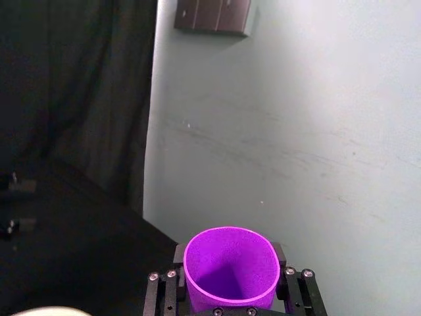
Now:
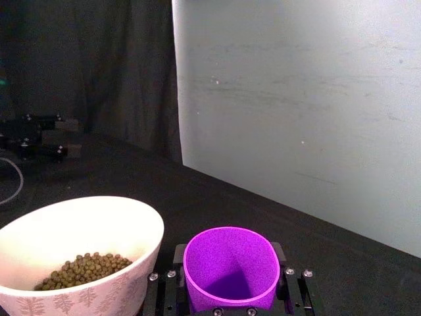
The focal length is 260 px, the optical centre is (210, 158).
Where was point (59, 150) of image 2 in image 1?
[10, 228]
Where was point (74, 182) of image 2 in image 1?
[23, 236]
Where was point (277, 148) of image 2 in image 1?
[238, 202]
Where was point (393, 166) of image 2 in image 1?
[336, 242]
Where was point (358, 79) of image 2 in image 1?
[317, 159]
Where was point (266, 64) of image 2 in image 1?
[238, 122]
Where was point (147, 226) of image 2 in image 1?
out of view
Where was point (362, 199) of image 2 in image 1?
[307, 265]
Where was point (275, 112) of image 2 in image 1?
[240, 168]
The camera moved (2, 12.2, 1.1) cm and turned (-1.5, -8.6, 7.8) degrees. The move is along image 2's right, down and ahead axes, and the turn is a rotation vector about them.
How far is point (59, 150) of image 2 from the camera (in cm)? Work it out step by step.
Match in image 1: (10, 228)
Lens distortion: small
Without the rotation = (10, 228) rotated by (1.5, 8.6, -7.8) degrees = (76, 236)
Shift in y = 236 − 150 = 86 px
Pixels from centre = 236 − 158 = 78 px
Depth = (focal length × move down − pixels from centre × move ahead) / shift = (260 × 12.2 − 78 × 1.1) / 86 = (3172 − 85.8) / 86 = 3086.2 / 86 = 35.9 cm
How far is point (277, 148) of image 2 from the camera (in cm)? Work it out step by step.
Match in image 1: (238, 202)
Lens distortion: small
Without the rotation = (238, 202) rotated by (1.5, 8.6, -7.8) degrees = (284, 189)
Shift in y = 189 − 148 = 41 px
Pixels from centre = 189 − 158 = 31 px
Depth = (focal length × move down − pixels from centre × move ahead) / shift = (260 × 12.2 − 31 × 1.1) / 41 = (3172 − 34.1) / 41 = 3137.9 / 41 = 76.5 cm
